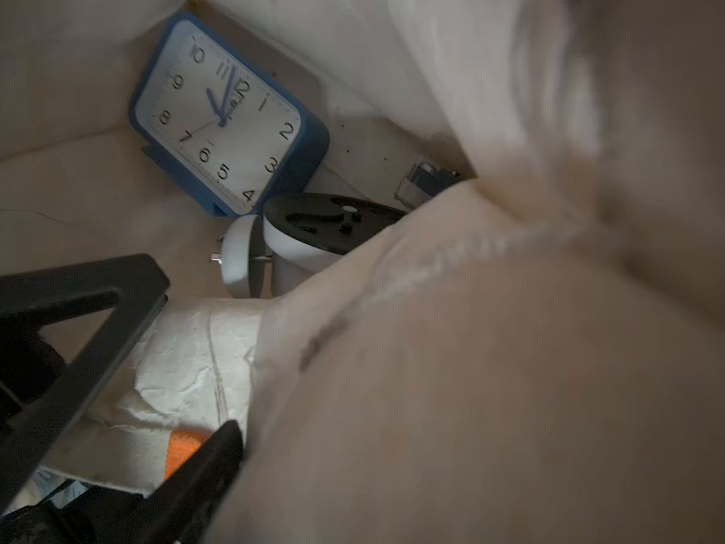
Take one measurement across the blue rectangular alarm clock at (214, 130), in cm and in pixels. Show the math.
Real size ~ 10.9 cm
Edge pixels: (174, 180), (262, 71)
Size in the image = sqrt((262 - 174)**2 + (180 - 71)**2) = 140 px
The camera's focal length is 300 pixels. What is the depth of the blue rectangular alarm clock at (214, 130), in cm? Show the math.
Depth = focal length * real size / size in the image = 300 * 10.9 / 140 = 23.4 cm
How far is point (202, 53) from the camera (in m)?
0.243
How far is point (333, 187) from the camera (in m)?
0.256
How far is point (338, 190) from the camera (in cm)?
25.6
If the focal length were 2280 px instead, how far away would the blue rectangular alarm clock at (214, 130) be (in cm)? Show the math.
Depth = focal length * real size / size in the image = 2280 * 10.9 / 140 = 177.5 cm
